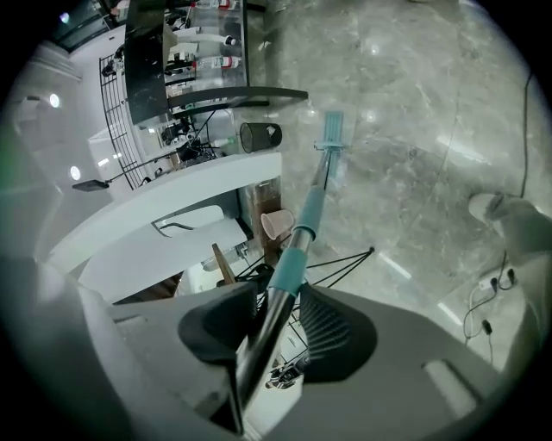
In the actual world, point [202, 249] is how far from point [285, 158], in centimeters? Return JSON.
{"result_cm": 138.2}
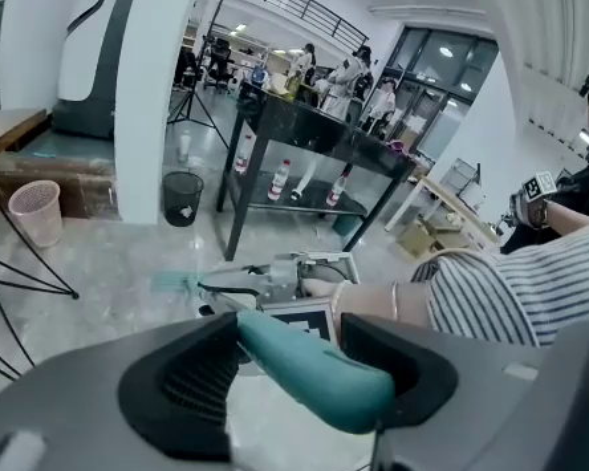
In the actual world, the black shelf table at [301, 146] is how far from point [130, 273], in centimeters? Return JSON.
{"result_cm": 97.0}
